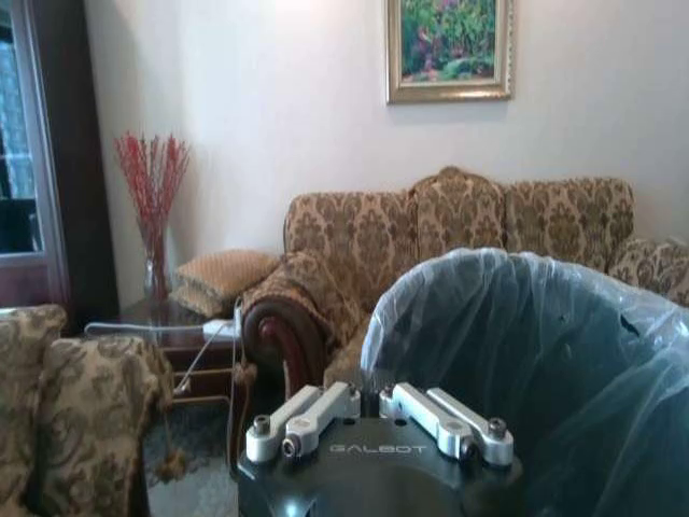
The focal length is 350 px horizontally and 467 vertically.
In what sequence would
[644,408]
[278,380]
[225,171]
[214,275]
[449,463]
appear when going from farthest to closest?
[225,171] → [214,275] → [278,380] → [644,408] → [449,463]

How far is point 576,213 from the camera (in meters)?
1.992

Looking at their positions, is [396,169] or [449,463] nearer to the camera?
[449,463]

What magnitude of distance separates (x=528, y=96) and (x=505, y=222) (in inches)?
27.84

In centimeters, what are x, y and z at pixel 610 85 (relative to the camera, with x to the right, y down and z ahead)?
(171.9, -85.1, 225.5)

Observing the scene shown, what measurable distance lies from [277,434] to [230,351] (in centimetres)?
145.7

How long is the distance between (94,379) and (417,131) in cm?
194.7

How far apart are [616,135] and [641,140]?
0.559 feet

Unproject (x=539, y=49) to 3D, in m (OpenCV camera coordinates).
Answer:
(1.237, -1.015, 2.226)

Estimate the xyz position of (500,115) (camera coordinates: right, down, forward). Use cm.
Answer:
(99.0, -70.2, 225.6)

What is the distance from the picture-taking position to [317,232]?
1.974m

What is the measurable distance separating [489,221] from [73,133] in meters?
2.384

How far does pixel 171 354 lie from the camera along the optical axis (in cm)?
147.7

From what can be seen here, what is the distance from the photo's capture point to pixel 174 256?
2.263 meters

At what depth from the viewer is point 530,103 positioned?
2.254m

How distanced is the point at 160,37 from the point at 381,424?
2.569 meters

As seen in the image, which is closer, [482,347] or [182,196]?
[482,347]

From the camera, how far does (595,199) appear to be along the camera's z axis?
6.571 feet

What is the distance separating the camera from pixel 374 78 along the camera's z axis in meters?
2.213

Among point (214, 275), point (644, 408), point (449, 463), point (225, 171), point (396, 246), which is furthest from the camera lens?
point (225, 171)

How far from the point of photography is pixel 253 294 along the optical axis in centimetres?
146.9

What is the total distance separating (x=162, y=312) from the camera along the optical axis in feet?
6.220

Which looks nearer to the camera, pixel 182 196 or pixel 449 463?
pixel 449 463
